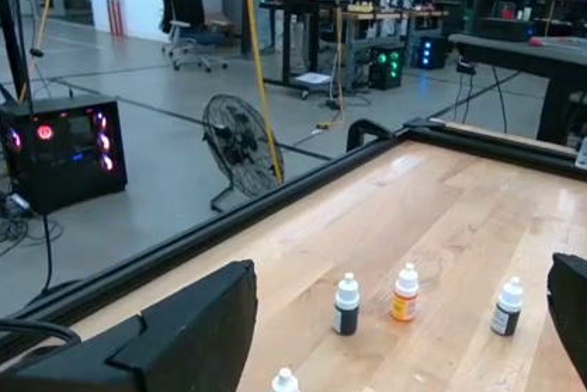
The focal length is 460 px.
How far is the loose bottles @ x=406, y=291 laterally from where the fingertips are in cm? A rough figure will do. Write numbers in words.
three centimetres to the right
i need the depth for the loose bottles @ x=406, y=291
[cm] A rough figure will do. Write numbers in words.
thirty-six centimetres
